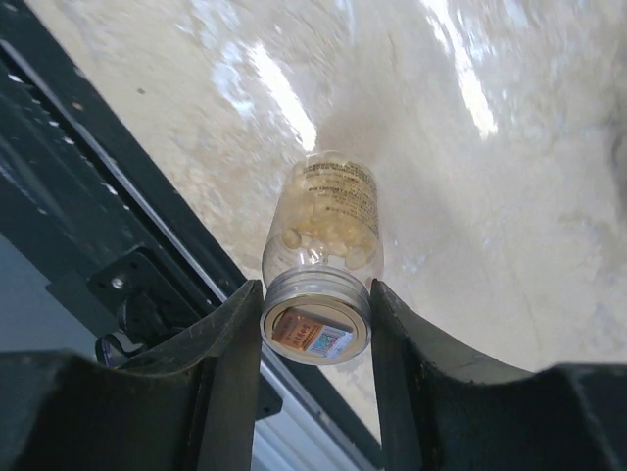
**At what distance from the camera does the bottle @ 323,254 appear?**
143 millimetres

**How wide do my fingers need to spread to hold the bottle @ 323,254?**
50 millimetres

